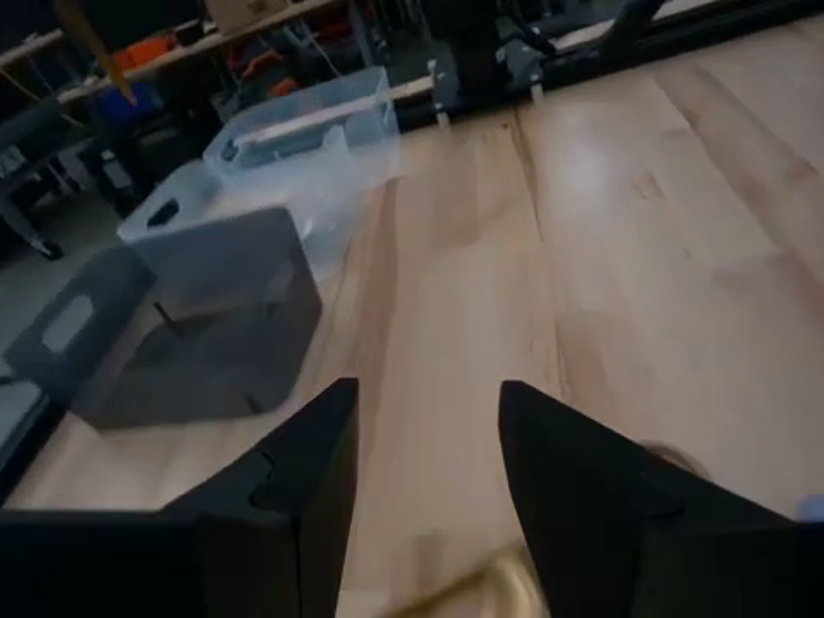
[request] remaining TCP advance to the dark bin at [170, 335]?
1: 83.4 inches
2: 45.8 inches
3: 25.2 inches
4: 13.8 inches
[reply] 4
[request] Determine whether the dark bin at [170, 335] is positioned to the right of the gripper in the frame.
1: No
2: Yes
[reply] 1
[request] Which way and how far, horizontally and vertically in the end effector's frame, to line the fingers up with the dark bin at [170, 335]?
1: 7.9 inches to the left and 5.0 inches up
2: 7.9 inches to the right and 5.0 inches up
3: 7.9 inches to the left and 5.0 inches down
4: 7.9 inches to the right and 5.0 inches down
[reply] 3
